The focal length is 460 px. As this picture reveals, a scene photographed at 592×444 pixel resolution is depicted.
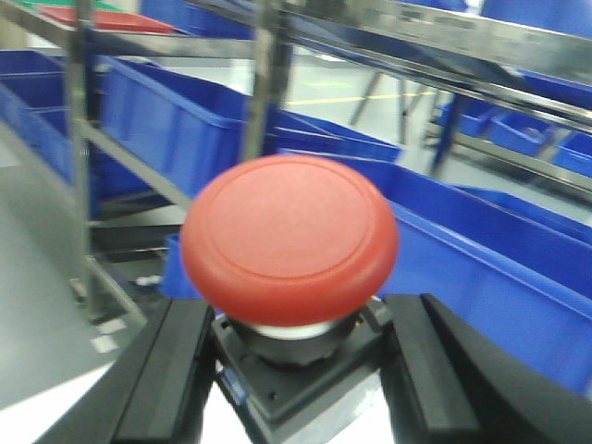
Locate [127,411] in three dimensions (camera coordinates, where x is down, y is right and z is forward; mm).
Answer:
(35, -28, 78)

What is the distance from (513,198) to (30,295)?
5.233 ft

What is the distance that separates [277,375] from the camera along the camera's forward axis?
9.6 cm

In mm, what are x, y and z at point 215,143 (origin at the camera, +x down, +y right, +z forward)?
(-111, -139, 813)

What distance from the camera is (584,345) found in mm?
479

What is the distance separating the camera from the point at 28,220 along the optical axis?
6.678ft

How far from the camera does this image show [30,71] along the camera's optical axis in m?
2.423

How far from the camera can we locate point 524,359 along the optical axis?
53.3cm

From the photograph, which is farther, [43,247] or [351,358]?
[43,247]

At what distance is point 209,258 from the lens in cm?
7.9

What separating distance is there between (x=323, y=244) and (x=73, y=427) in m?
0.049

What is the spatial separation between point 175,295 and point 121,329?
38.8cm

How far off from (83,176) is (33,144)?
0.606 meters

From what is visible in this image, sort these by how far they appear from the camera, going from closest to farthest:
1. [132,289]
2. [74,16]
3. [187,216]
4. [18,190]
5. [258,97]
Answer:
[187,216] → [258,97] → [74,16] → [132,289] → [18,190]

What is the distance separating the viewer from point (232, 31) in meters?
1.588

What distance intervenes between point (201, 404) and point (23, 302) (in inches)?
69.91

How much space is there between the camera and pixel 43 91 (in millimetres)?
2057

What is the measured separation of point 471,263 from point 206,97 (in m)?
0.962

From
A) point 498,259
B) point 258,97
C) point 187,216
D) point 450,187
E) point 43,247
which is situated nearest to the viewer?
point 187,216

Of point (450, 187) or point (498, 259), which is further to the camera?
point (450, 187)

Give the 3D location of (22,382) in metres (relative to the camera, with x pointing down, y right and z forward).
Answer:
(0.506, -0.775, 1.317)

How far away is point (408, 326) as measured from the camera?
0.104 metres

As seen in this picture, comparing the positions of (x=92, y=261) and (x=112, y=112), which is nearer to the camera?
(x=112, y=112)
